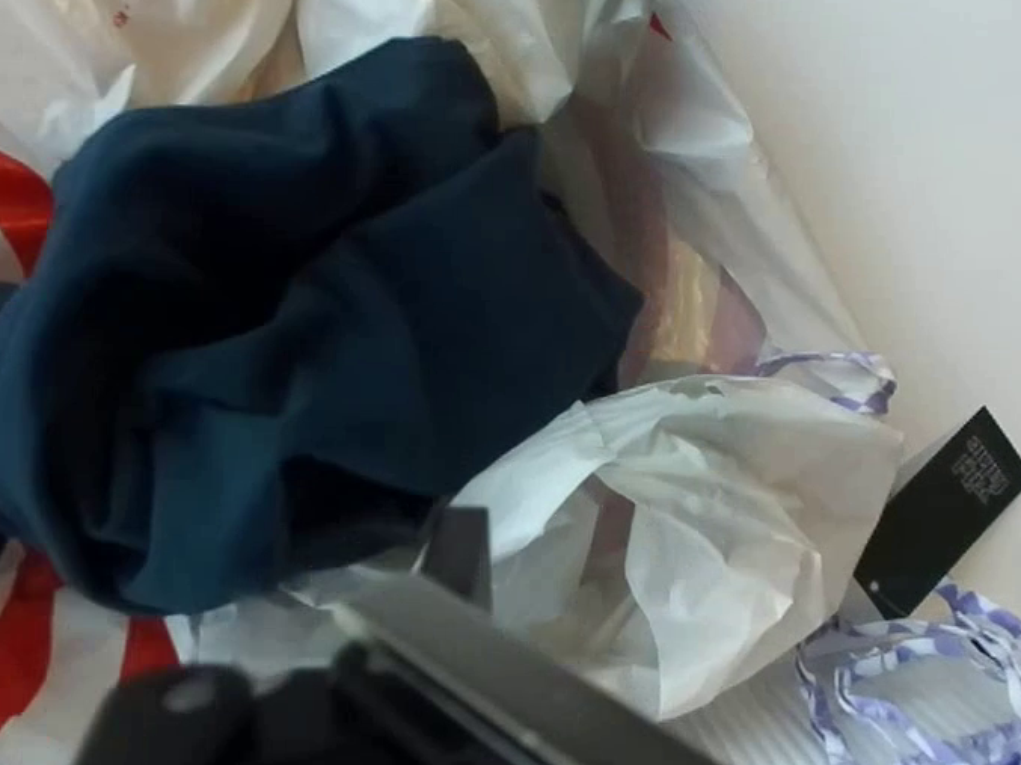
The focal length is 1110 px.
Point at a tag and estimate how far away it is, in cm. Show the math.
Location: (949, 512)
Endpoints: (868, 590), (1005, 437)
Apparent size = √((1005 − 868)² + (590 − 437)²) = 205 px
True size ≈ 8.6 cm
Distance from the camera = focal length × true size / apparent size = 1110 × 8.6 / 205 = 46.6 cm
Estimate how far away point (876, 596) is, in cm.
45.9
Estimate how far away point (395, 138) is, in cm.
32.1
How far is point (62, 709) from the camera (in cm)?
33.0
